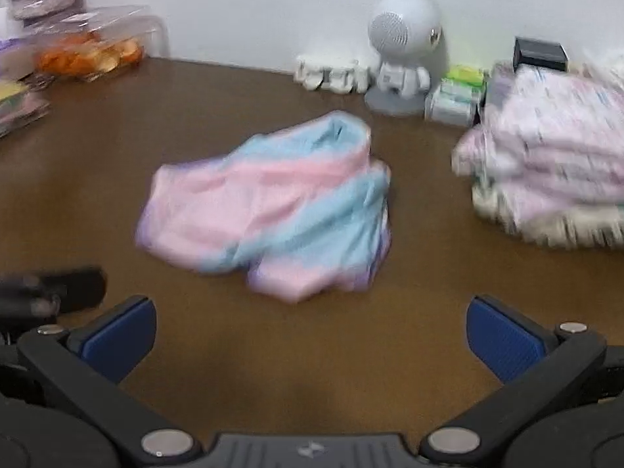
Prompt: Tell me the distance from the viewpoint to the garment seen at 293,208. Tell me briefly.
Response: Looks like 34.8 centimeters.

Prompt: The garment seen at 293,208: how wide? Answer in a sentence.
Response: I'd estimate 17.8 centimeters.

